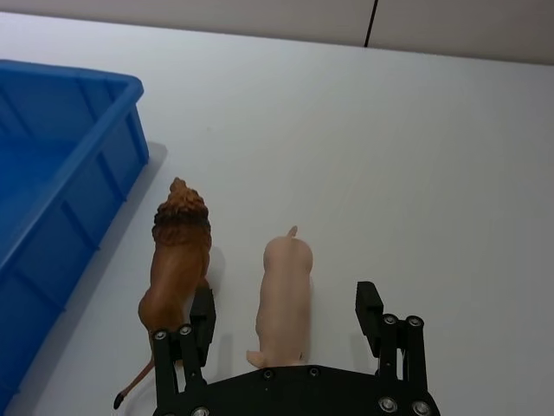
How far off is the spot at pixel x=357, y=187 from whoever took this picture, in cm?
30.3 cm.
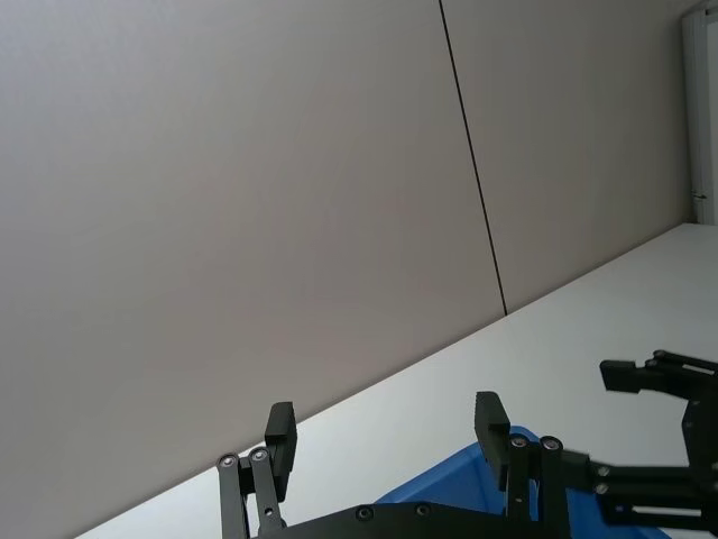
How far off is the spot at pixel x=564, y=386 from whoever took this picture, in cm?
50.6 cm.
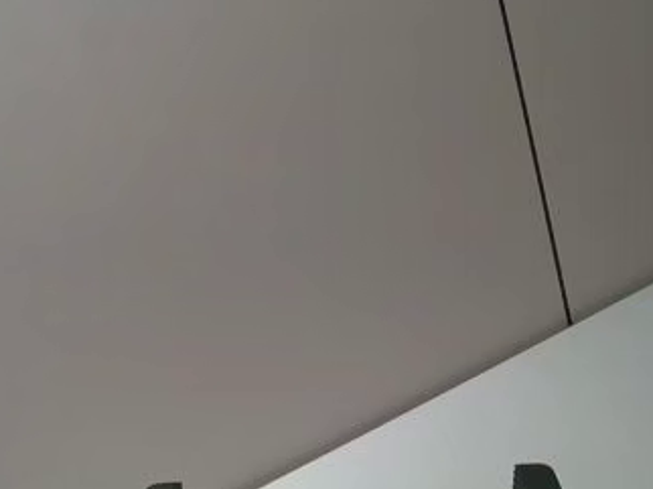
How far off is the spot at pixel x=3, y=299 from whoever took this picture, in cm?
49.6 cm.
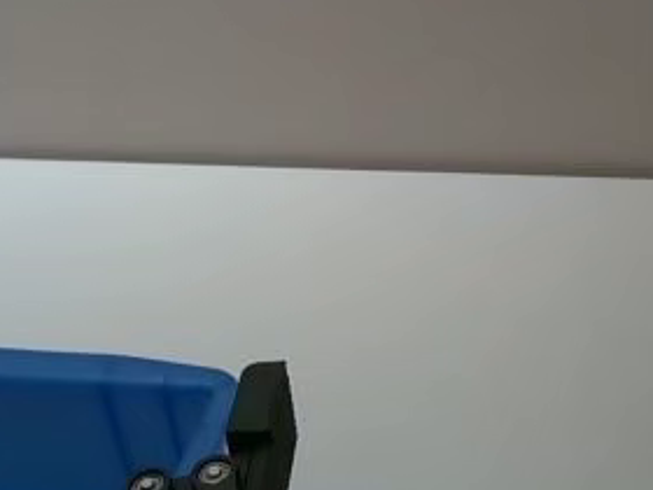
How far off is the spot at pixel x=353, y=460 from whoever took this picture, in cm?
40.7 cm.
